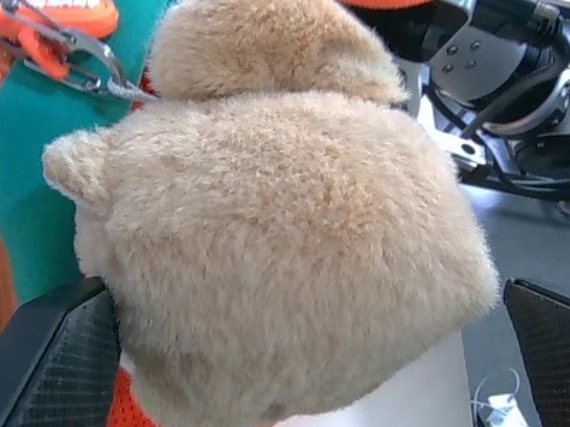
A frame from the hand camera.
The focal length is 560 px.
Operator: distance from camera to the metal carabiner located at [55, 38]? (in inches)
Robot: 4.3 in
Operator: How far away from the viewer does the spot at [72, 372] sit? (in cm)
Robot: 7.4 cm
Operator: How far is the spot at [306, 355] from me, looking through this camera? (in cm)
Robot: 8.9 cm
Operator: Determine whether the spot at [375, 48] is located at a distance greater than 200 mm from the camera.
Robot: no
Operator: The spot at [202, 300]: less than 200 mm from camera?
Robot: yes
